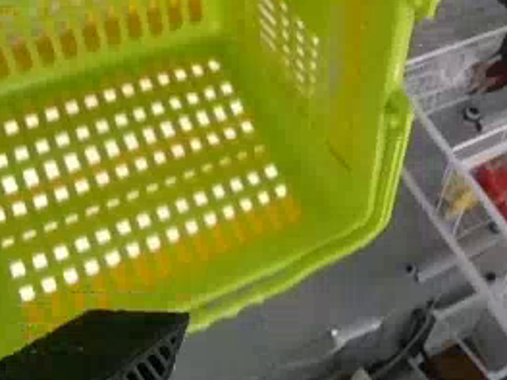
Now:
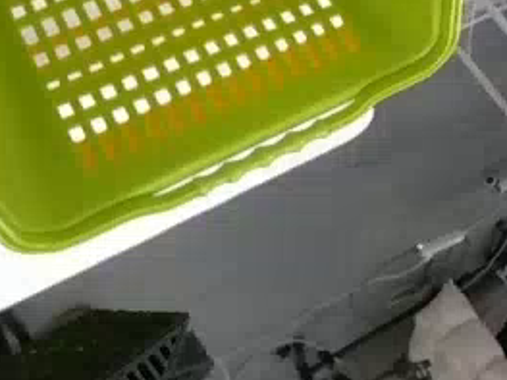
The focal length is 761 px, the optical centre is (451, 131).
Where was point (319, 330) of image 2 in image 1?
out of view
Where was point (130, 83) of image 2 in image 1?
[82, 244]
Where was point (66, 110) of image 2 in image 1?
[18, 269]
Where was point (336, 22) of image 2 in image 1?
[280, 192]
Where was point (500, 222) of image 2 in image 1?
[416, 311]
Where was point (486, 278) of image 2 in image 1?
[398, 367]
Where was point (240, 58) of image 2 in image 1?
[188, 224]
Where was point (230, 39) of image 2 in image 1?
[181, 204]
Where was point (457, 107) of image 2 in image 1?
hidden
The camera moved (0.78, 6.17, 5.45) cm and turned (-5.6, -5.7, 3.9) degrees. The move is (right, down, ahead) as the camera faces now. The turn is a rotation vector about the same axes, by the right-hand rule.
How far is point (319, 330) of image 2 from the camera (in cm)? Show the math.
In image 1: out of view, so can't triangulate
Estimated depth: about 332.2 cm
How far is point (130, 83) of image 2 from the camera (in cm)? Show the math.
In image 1: (82, 244)
Lens distortion: small
With the camera's turn undone = (82, 244) rotated by (5.6, 5.7, -3.9) degrees = (180, 187)
Shift in y = 187 - 83 = 104 px
Pixels from centre = 187 - 131 = 56 px
Depth = (focal length * move down - pixels from centre * move ahead) / shift = (761 * 6.17 - 56 * 5.45) / 104 = (4695.37 - 305.2) / 104 = 4390.17 / 104 = 42.2 cm
